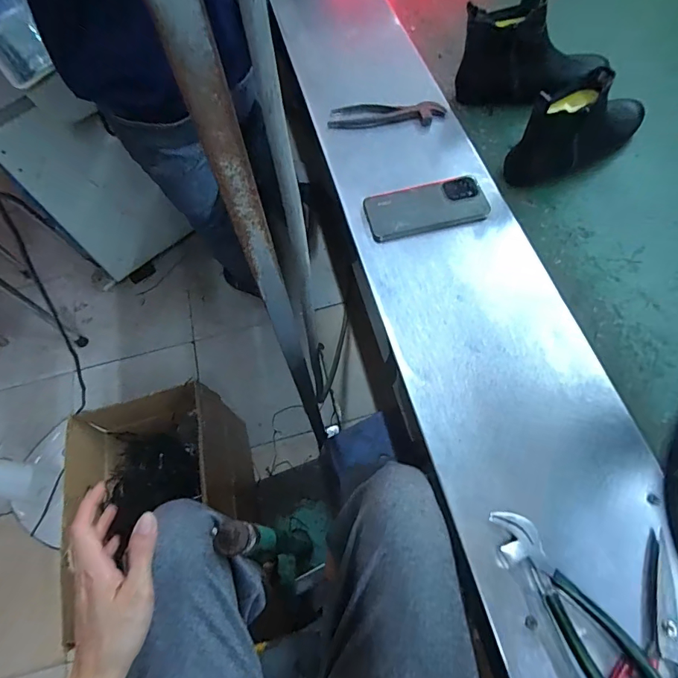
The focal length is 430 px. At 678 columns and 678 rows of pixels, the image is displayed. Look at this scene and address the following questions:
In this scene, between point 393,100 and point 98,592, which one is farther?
point 393,100

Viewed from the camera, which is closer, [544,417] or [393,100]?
[544,417]

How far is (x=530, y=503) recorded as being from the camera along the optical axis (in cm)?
46.1

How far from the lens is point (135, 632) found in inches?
13.46

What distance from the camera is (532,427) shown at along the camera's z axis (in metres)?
0.492

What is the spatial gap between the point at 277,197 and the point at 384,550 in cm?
35.4

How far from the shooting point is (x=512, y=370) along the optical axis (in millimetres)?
516

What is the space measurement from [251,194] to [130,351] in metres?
1.271

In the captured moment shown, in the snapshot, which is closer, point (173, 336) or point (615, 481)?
point (615, 481)

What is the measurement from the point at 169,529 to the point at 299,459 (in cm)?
79.8

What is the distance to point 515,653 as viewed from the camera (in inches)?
15.56

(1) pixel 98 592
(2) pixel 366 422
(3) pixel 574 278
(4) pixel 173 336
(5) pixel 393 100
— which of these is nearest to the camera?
(1) pixel 98 592

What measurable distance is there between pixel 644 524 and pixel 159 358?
4.486ft

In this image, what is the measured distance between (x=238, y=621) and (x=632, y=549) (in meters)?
0.416

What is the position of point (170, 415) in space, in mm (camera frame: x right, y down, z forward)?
(-426, 193, 1079)

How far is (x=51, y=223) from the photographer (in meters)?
1.205

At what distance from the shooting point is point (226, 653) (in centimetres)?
43.3

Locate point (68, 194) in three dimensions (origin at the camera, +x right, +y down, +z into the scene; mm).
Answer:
(-747, -399, 1178)

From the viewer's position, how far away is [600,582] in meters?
0.419

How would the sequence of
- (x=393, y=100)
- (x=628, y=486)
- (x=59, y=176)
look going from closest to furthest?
1. (x=628, y=486)
2. (x=393, y=100)
3. (x=59, y=176)

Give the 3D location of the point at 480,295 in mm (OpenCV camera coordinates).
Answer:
(185, -57, 560)

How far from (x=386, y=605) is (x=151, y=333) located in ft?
4.324

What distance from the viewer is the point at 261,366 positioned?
140.8 cm
